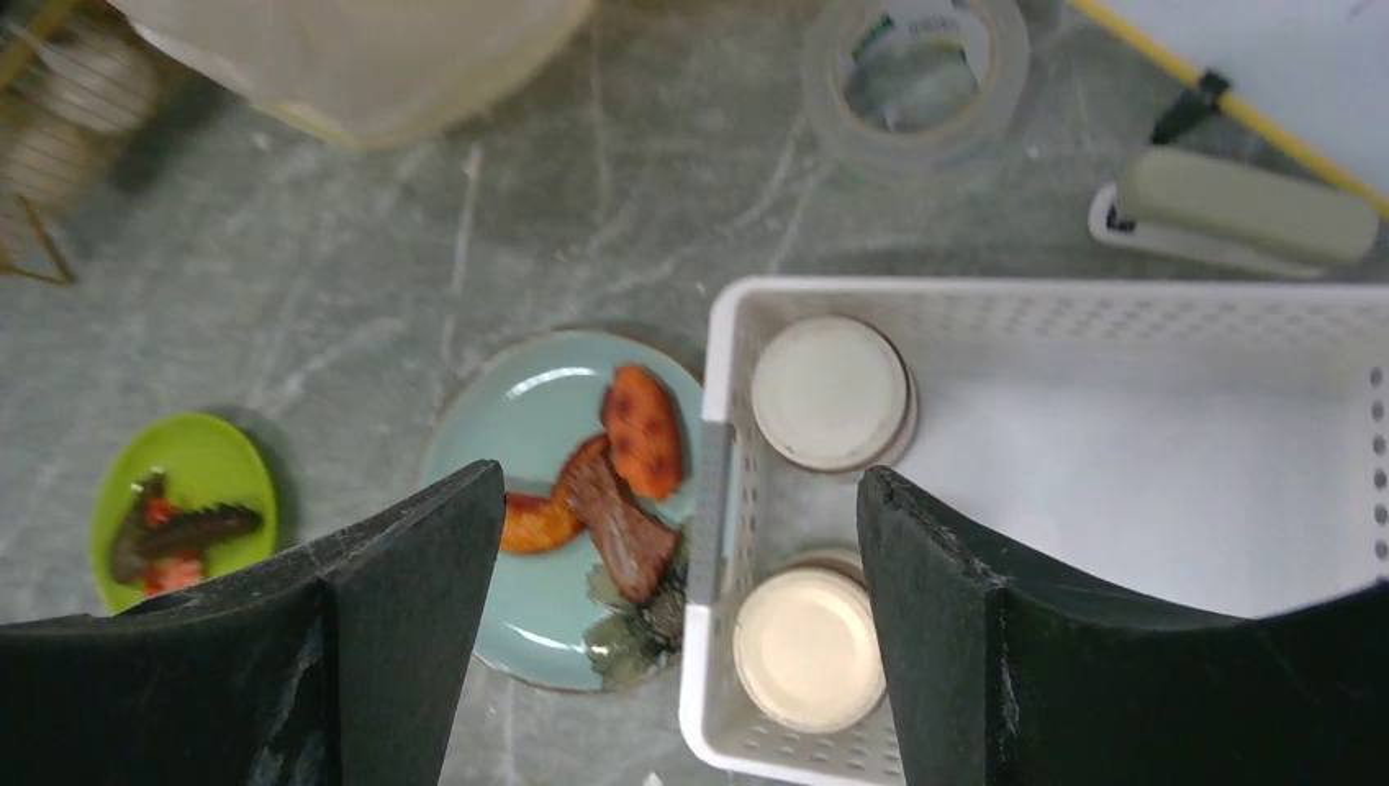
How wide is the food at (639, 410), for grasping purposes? 3.7 centimeters
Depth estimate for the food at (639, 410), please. 38.1 centimeters
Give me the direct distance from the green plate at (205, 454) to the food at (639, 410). 31.8 centimeters
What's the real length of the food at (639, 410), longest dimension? 7.6 centimeters
